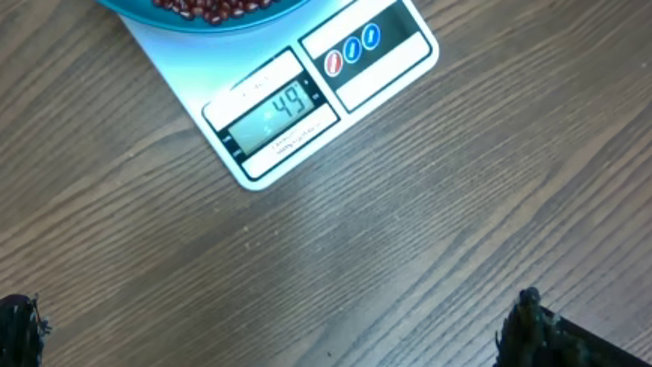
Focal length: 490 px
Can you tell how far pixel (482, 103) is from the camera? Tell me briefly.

Estimated at 33.1 cm.

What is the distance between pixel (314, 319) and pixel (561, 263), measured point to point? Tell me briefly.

16.7 cm

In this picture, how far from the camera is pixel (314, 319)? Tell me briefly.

Around 32.2 cm.

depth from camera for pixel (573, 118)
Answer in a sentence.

I'd say 33.9 cm.

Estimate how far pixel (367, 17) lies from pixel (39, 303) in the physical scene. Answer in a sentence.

It's about 27.5 cm.

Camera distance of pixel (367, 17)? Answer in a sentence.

The depth is 29.9 cm.

